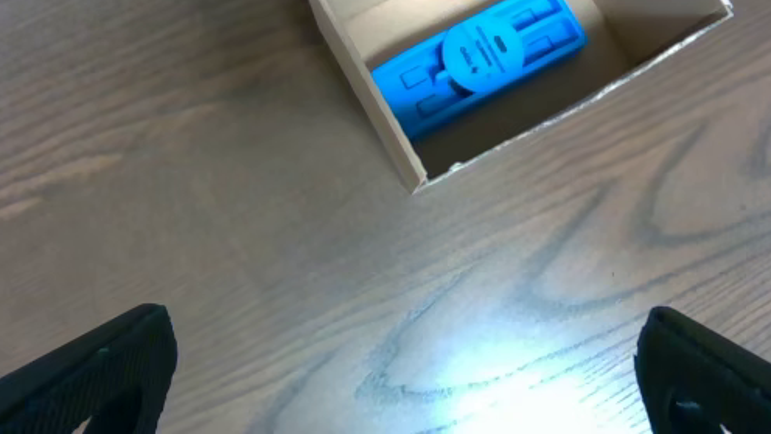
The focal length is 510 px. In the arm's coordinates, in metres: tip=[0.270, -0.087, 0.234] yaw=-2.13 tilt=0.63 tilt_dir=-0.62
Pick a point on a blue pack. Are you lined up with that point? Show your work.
Blue pack: at (524, 35)
Where the gripper would land, going straight down: (384, 269)
Error right in the picture: about 0.092 m
Error up in the picture: about 0.155 m
Picture right, in the arm's axes = (cos(yaw), sin(yaw)) = (cos(-2.13), sin(-2.13)) = (-0.531, -0.848)
Picture up, in the arm's axes = (-sin(yaw), cos(yaw)) = (0.848, -0.531)
Move = error right * picture right + error up * picture up = 0.092 * (-0.531, -0.848) + 0.155 * (0.848, -0.531) = (0.083, -0.160) m
New position = tip + move = (0.270, -0.087) + (0.083, -0.160) = (0.353, -0.247) m
Length of the move = sqrt(0.083^2 + (-0.160)^2) = 0.180 m
Lined up (within 0.02 m)? 0.180 >= 0.02, so no
